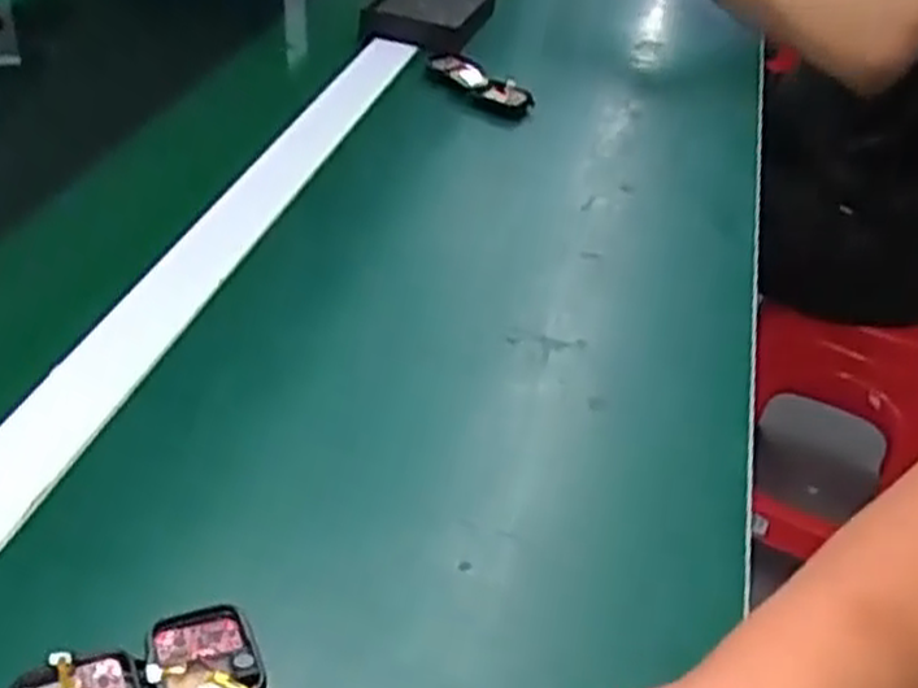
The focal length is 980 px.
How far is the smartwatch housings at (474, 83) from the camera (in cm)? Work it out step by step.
Endpoints: (428, 60), (530, 109)
Actual size ≈ 9.2 cm
Size in the image = √((530 − 428)² + (109 − 60)²) = 113 px
Depth = focal length × actual size ÷ size in the image = 980 × 9.2 ÷ 113 = 79.8 cm
